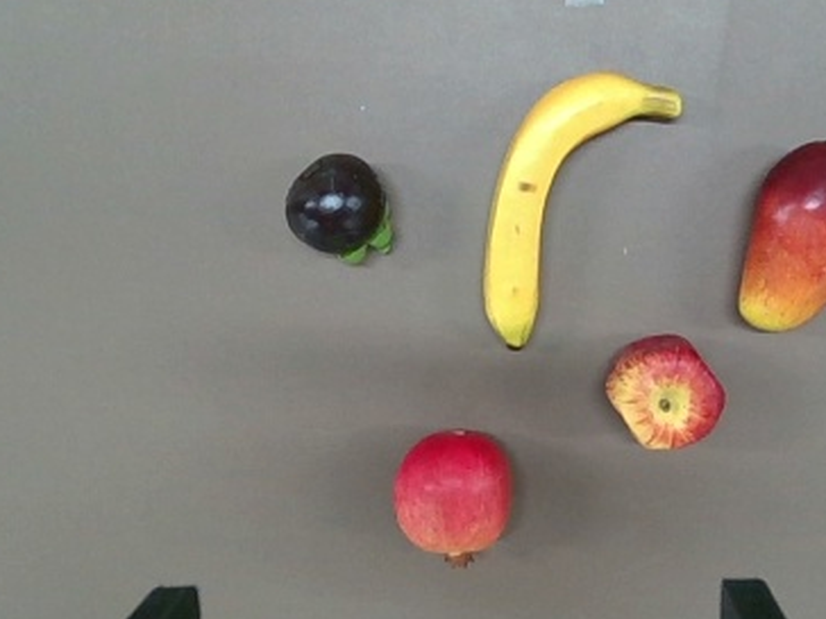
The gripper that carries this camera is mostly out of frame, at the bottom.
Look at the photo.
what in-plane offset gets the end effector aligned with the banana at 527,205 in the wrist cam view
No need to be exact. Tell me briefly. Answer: 1 centimetre right and 7 centimetres up, then it's aligned.
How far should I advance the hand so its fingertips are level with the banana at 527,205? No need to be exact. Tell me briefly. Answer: Around 38 centimetres to go.
